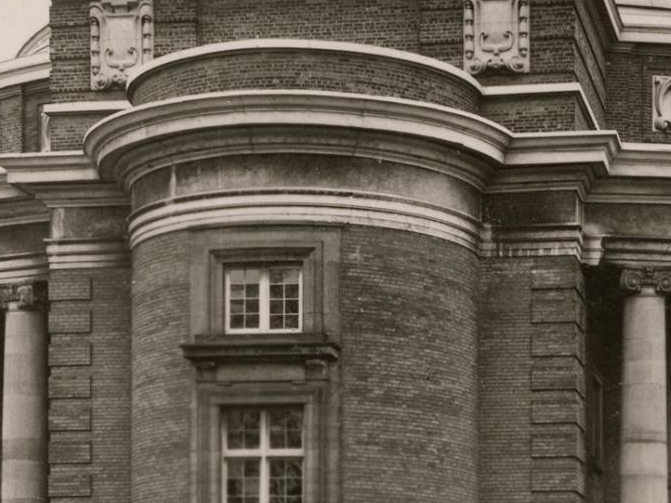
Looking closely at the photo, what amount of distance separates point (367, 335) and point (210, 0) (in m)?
7.72

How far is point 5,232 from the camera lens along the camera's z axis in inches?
1620

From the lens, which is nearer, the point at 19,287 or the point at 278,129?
the point at 278,129

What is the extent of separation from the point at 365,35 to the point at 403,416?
284 inches

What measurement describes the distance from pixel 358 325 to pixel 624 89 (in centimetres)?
977

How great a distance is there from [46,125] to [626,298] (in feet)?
36.5

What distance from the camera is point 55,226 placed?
38.4 meters

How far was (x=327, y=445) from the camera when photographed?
111 feet

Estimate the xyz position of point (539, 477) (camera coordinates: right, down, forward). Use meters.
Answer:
(3.45, 3.82, 36.10)

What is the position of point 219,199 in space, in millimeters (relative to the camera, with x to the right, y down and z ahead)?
(-1858, -832, 34763)

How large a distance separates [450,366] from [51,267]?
767cm

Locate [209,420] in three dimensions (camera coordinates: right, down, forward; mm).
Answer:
(-1992, 2677, 34096)

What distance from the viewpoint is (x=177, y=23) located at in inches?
1523

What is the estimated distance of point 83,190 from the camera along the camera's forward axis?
38109 mm

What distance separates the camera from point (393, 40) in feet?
124

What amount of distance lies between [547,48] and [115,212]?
8105 millimetres

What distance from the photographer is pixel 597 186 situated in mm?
37792

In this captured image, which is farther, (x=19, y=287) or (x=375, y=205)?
(x=19, y=287)

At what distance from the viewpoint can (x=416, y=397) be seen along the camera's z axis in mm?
34735

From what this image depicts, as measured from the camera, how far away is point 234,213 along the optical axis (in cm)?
3464
